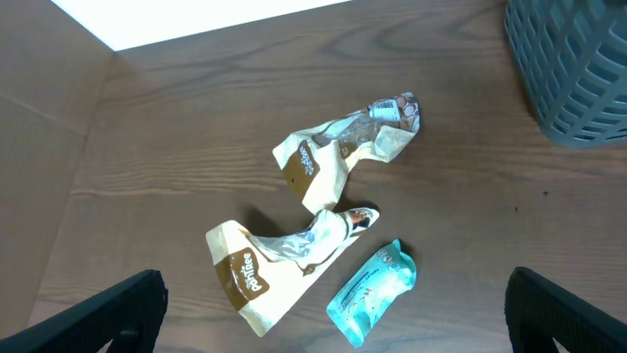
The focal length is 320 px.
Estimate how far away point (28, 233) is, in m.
0.557
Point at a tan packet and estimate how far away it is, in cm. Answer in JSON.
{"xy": [318, 153], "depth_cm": 42.0}
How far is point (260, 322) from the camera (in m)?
0.414
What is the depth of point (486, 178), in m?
0.402
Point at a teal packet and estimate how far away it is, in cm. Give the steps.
Position in the image: (384, 278)
Opposite edges: (340, 329), (406, 255)
Size in pixels = √((406 - 340)² + (329 - 255)²) = 99 px
Physical size ≈ 11.3 cm
Distance = focal length × physical size / size in pixels = 320 × 11.3 / 99 = 36.5 cm
